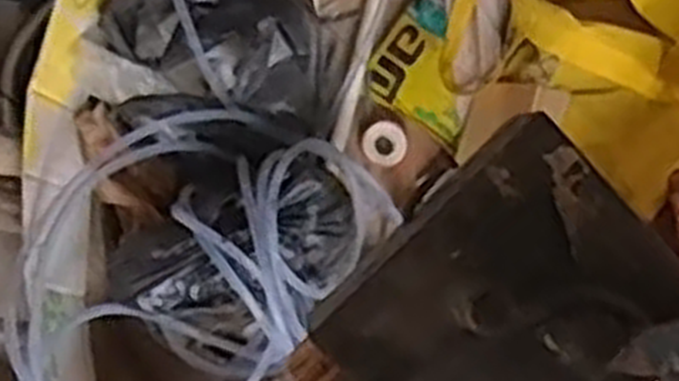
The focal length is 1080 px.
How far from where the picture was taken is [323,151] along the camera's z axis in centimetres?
115.8

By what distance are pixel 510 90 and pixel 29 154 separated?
510mm

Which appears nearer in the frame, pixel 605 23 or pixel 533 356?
pixel 533 356

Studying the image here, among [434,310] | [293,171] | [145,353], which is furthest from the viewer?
[145,353]

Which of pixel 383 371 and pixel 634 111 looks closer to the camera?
pixel 383 371

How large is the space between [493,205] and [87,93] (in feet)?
2.841

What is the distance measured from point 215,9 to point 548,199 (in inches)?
33.73

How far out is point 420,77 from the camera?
1.247 metres

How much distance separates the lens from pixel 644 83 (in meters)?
1.143

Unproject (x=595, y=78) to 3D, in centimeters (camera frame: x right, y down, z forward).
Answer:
(27.5, -11.9, 114.2)

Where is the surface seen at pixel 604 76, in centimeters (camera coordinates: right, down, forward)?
(28.3, -12.2, 113.8)

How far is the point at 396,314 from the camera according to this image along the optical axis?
1.004 ft

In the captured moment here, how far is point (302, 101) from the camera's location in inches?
45.02

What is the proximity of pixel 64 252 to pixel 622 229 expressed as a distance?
35.02 inches

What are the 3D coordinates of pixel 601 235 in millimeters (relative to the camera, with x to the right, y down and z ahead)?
(75, 13, 308)

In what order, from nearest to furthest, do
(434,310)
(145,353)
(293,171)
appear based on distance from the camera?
(434,310) < (293,171) < (145,353)

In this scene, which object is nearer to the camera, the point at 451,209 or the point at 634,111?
the point at 451,209

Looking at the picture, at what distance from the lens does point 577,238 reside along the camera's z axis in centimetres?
30.6

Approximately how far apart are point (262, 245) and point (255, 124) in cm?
16.7

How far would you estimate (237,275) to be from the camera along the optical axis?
1.041 m

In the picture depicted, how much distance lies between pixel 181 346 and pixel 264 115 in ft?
0.846

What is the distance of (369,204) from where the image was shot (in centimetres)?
117.8

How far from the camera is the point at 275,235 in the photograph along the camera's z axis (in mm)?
1040
